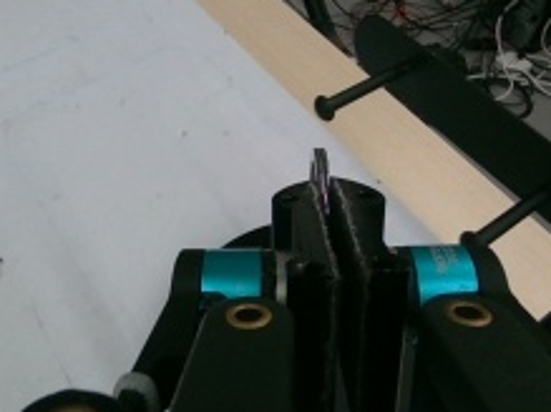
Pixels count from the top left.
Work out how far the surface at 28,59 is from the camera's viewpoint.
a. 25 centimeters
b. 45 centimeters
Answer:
b
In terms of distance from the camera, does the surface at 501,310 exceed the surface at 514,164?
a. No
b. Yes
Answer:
a
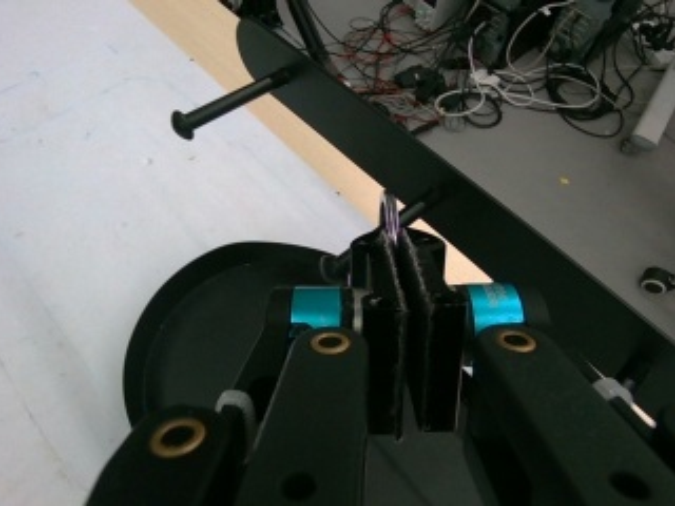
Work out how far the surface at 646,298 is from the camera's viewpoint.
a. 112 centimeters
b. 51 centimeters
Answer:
a
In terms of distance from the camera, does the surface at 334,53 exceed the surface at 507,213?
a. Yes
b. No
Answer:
a
